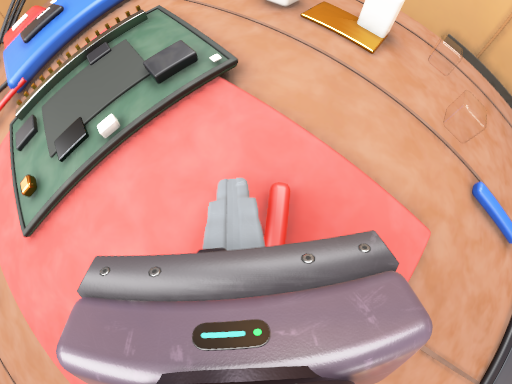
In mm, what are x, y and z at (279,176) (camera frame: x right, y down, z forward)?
(22, -14, 214)

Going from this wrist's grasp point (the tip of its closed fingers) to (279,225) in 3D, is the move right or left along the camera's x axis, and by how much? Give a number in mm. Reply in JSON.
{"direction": "right", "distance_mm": 35}

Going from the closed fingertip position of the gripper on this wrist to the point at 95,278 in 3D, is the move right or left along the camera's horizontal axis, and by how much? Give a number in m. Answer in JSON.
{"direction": "left", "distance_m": 0.041}

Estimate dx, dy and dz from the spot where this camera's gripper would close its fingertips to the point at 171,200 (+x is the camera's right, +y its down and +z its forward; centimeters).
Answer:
(-6.4, 0.9, 4.4)

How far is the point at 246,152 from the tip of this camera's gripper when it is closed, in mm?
69

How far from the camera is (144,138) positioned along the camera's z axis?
8.89 inches

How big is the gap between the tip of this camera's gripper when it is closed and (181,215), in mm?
70

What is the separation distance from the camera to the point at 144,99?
229mm

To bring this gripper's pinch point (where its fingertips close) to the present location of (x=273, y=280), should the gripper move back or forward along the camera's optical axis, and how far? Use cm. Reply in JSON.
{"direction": "back", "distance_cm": 9.9}

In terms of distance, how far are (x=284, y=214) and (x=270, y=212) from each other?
12 mm

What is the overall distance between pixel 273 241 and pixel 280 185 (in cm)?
4.7

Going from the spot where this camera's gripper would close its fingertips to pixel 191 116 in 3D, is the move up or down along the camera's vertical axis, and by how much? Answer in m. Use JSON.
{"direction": "up", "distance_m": 0.080}

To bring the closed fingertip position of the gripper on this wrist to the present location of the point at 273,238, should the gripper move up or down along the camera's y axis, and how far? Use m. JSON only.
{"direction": "down", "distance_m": 0.038}

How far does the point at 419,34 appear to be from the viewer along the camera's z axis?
322mm

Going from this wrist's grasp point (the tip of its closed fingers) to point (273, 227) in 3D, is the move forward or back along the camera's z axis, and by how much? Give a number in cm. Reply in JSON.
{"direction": "forward", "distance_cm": 2.0}

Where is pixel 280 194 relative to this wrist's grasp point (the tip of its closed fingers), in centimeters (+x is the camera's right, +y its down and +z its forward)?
(3.6, 0.3, 2.7)

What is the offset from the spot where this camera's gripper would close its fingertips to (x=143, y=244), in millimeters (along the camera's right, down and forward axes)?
(-90, 50, 32)

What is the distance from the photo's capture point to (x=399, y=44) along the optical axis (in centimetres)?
30.2

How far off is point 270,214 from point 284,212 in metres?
0.01

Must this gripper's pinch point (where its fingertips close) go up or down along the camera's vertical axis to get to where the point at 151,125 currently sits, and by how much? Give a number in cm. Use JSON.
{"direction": "up", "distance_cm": 7.3}
